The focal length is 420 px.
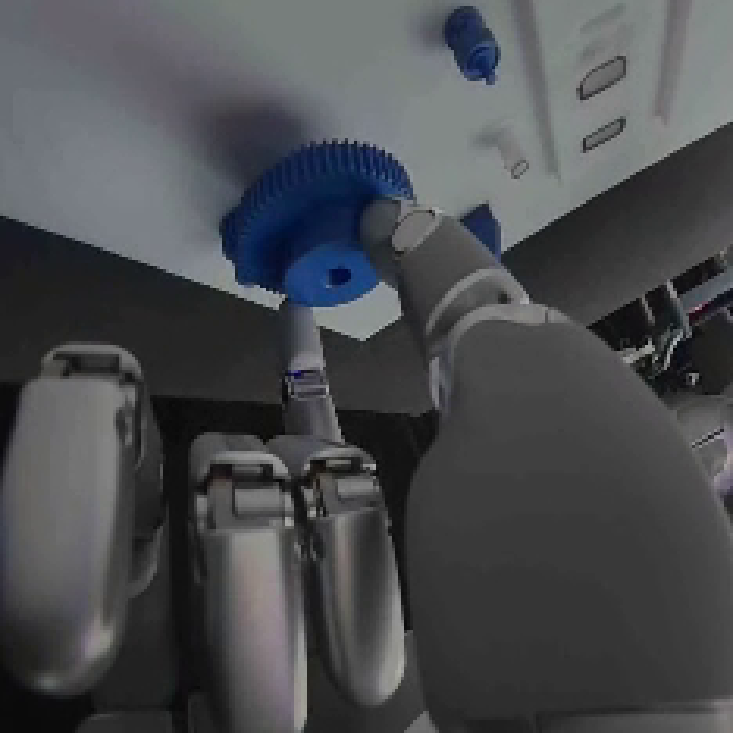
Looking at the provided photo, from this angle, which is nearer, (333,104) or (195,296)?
(333,104)

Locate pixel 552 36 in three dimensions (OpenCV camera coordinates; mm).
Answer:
(60, -90, 117)

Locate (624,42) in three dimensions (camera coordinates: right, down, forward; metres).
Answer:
(0.095, -0.101, 0.123)

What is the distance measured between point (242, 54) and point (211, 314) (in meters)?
0.132

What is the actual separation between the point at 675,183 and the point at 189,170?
1.081ft

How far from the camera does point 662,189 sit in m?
0.264

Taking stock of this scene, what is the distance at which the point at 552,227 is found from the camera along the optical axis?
0.268 m

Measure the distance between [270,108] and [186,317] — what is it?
11.6cm

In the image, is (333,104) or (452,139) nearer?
(333,104)

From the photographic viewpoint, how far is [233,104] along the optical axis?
118mm

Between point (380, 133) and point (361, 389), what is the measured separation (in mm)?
310

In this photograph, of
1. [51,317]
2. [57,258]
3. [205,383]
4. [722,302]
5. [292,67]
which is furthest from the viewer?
[722,302]

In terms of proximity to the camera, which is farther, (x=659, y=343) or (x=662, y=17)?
(x=659, y=343)

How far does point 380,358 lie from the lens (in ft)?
1.258

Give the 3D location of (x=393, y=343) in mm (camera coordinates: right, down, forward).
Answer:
(23, -16, 356)

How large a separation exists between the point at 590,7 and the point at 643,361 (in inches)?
61.76

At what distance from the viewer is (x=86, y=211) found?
0.125 m

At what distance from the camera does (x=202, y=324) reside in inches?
8.80

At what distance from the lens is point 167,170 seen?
12.8 centimetres

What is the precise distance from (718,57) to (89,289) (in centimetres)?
30.0

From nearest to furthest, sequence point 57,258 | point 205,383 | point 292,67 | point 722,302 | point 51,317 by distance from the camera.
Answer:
point 292,67 → point 57,258 → point 51,317 → point 205,383 → point 722,302

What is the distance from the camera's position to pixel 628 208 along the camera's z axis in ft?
0.907

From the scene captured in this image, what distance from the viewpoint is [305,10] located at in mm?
100
